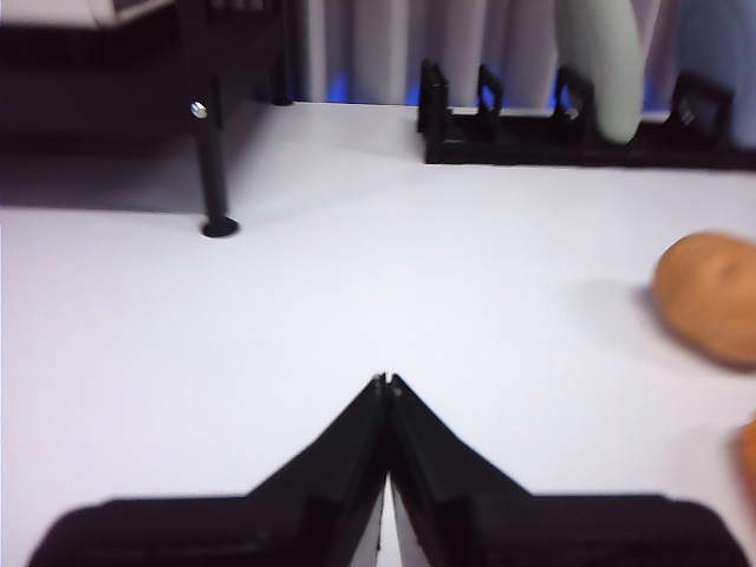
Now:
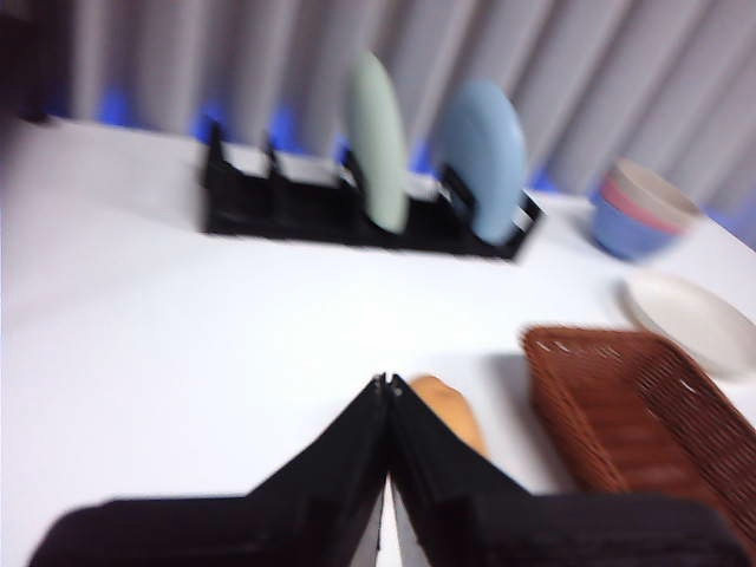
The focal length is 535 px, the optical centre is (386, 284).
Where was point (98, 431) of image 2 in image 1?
[345, 293]
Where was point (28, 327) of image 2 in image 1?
[281, 223]
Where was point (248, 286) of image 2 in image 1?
[473, 198]
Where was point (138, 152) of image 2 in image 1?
[361, 117]
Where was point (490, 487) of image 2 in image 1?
on the gripper
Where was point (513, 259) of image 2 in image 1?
out of view
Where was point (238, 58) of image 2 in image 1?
[446, 17]
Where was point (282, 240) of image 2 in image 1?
[503, 165]
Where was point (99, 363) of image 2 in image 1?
[342, 247]
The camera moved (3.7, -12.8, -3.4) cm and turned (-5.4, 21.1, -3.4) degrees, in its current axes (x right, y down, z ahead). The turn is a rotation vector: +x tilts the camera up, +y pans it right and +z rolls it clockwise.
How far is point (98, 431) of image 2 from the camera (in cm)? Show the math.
Same point in image 1: (345, 293)
Lens distortion: small
Corrected for the turn = (345, 293) rotated by (5.4, -21.1, 3.4) degrees = (132, 231)
Parallax in y = 231 - 431 = -200 px
Pixels from centre = 231 - 284 = -53 px
Depth = (focal length * move down - pixels from centre * move ahead) / parallax = (535 * (-12.8) - (-53) * (-3.4)) / (-200) = (-6848 - 180.2) / (-200) = -7028.2 / (-200) = 35.1 cm
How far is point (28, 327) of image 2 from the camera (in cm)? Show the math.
Same point in image 1: (281, 223)
Lens distortion: small
Corrected for the turn = (281, 223) rotated by (5.4, -21.1, 3.4) degrees = (51, 143)
Parallax in y = 143 - 327 = -184 px
Pixels from centre = 143 - 284 = -141 px
Depth = (focal length * move down - pixels from centre * move ahead) / parallax = (535 * (-12.8) - (-141) * (-3.4)) / (-184) = (-6848 - 479.4) / (-184) = -7327.4 / (-184) = 39.8 cm
